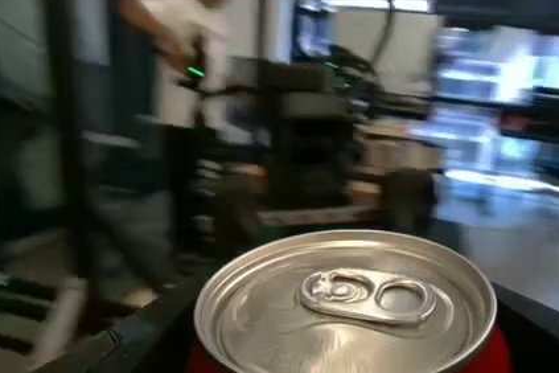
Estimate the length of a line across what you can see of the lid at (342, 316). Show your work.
Actual size ≈ 5.4 cm
Endpoints: (194, 316), (494, 316)
Apparent size = 494 - 194 = 300 px
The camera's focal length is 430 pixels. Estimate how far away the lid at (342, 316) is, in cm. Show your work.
Distance = focal length · actual size / apparent size = 430 · 5.4 / 300 = 7.7 cm
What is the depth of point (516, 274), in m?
2.91
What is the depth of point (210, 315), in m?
0.08
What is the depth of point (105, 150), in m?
2.60
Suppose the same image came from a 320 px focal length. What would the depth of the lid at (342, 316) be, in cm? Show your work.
Distance = focal length · actual size / apparent size = 320 · 5.4 / 300 = 5.8 cm
